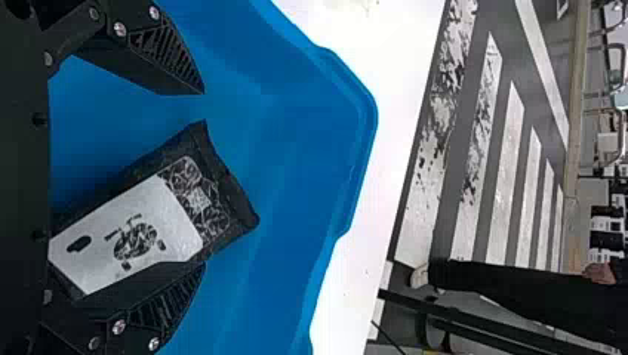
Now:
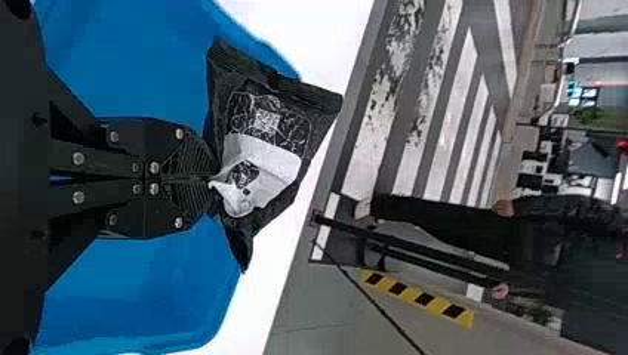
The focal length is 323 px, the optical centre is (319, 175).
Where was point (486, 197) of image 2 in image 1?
[557, 259]
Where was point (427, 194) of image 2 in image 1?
[489, 257]
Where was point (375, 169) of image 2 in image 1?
[429, 231]
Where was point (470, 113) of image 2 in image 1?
[525, 166]
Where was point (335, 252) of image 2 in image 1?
[392, 329]
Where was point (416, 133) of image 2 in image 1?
[470, 191]
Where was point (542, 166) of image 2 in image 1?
[619, 222]
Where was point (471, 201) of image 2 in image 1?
[540, 264]
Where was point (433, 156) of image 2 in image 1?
[491, 214]
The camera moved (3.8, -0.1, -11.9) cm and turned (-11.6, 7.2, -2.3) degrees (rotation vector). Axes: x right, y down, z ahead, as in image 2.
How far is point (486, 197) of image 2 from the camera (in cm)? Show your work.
Match in image 1: (557, 259)
Lens distortion: small
Corrected for the turn = (557, 259) rotated by (11.6, -7.2, 2.3) degrees = (491, 196)
Shift in x = 491 − 486 = 5 px, too small to triangulate
Estimated depth ≈ 566.8 cm
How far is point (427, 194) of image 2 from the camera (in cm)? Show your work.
Match in image 1: (489, 257)
Lens distortion: small
Corrected for the turn = (489, 257) rotated by (11.6, -7.2, 2.3) degrees = (434, 193)
Shift in x = 434 − 427 = 7 px, too small to triangulate
Estimated depth ≈ 325.4 cm
